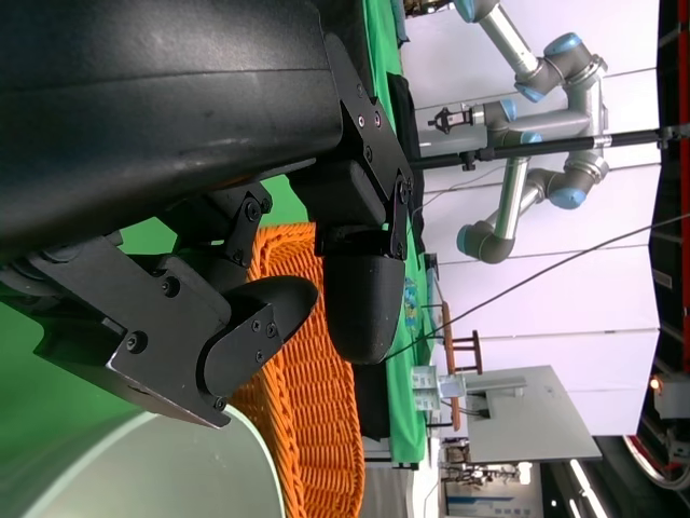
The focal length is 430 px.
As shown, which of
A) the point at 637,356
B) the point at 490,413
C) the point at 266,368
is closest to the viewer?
the point at 266,368

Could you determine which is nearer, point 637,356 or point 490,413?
point 490,413

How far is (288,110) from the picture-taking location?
86 millimetres

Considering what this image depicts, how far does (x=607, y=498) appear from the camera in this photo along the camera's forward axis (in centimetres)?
452.8

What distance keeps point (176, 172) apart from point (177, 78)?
0.047 feet

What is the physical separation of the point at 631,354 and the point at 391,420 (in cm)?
138.7

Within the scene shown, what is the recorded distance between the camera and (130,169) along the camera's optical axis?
0.201 ft

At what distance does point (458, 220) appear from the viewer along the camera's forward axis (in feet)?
6.030

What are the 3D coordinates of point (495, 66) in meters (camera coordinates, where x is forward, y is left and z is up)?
(1.590, -0.544, 0.736)

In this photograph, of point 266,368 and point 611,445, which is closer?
point 266,368

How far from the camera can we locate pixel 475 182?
176.5 centimetres

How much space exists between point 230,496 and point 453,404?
90.8 centimetres

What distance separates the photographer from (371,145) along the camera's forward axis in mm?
118

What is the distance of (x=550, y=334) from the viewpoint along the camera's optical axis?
1817mm

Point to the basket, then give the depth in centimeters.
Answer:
[314,400], 44.7 centimeters

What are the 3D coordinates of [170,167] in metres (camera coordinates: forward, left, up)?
(0.066, 0.028, 0.014)

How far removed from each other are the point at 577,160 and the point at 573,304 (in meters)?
0.650

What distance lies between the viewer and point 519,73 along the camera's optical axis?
1394 mm
